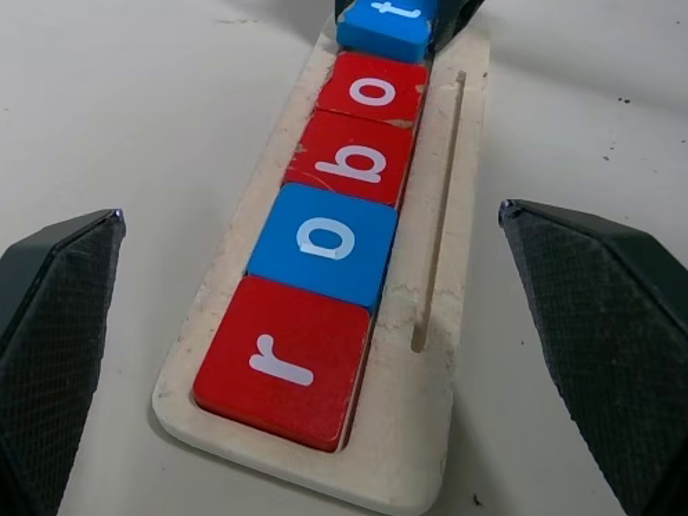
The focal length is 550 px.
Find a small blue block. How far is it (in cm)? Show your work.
Location: (326, 241)
Edge pixels: (266, 222), (386, 262)
Apparent span = sqrt((386 - 266)^2 + (262 - 222)^2) = 126 px
Real span ≈ 3.1 cm
Distance from the camera = focal length * real span / apparent span = 550 * 3.1 / 126 = 13.5 cm
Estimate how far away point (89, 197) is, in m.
0.16
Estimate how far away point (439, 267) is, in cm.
13.7
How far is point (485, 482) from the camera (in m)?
0.10
